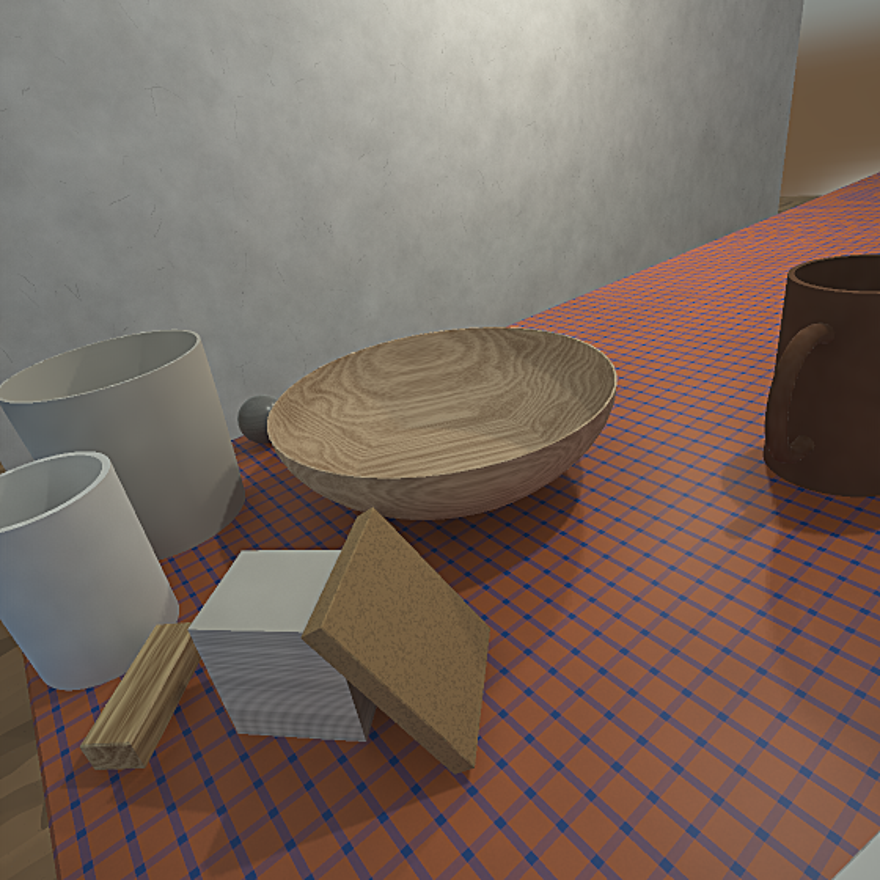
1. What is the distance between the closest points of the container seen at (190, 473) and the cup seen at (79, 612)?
1.9 cm.
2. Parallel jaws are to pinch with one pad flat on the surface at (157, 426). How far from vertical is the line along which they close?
87 deg.
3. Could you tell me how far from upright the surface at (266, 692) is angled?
0 deg.
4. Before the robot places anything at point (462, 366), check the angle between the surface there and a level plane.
54 deg.
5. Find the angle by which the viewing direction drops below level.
28 deg.
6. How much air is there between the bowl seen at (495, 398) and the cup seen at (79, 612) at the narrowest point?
7.6 cm.
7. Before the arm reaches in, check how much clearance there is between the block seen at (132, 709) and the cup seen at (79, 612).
0.4 cm.
